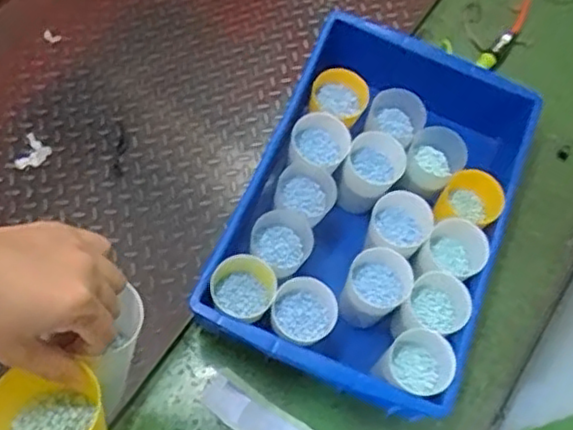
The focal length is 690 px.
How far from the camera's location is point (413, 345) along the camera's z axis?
2.312 feet

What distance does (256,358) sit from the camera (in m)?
0.773

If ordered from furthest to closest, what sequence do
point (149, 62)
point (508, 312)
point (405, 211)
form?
point (149, 62) > point (508, 312) > point (405, 211)

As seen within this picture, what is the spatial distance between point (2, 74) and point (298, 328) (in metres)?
1.076

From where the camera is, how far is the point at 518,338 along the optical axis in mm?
811

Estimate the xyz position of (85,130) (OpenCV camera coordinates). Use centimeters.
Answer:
(-40.9, -17.2, 139.0)

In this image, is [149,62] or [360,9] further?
[149,62]

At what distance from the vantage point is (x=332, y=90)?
2.685 feet

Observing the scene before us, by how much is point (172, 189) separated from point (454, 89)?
0.643m

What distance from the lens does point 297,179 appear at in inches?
30.39

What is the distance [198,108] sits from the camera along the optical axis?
1.458 meters

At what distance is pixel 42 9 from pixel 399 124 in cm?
107.9

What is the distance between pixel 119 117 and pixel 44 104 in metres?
0.160

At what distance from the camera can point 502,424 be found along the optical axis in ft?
2.483

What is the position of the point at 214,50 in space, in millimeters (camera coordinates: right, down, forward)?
(-164, -375, 1565)

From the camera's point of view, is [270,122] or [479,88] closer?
[479,88]

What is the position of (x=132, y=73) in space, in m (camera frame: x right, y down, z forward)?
(-0.335, -0.308, 1.488)

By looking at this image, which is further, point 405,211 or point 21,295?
point 405,211

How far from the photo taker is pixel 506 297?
2.778 feet

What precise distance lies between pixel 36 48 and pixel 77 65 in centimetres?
11.2

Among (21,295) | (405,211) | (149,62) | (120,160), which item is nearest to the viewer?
(21,295)

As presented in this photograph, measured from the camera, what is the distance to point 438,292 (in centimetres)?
73.7

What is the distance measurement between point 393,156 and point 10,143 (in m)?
0.888
